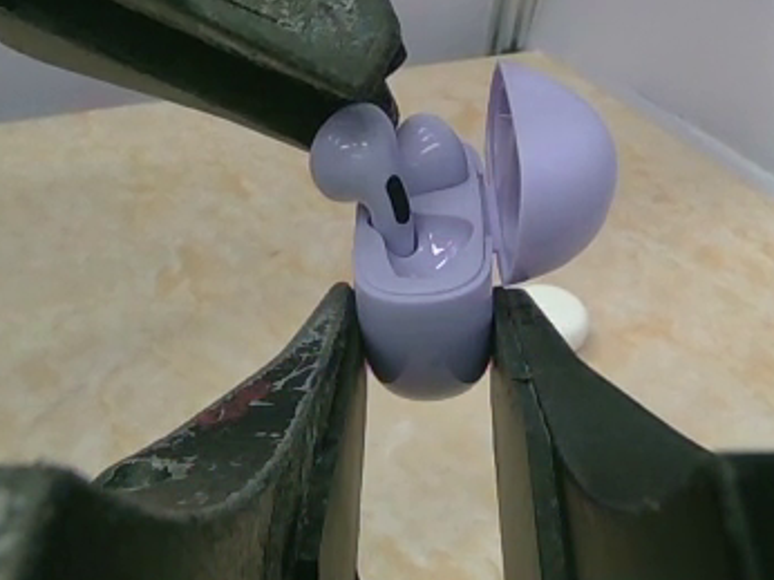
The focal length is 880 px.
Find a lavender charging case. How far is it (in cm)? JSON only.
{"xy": [531, 207], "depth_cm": 11.8}
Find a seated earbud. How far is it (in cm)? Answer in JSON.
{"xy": [435, 157], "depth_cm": 13.7}
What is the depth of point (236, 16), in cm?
11.4
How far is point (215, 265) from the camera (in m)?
0.513
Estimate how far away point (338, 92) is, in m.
0.117
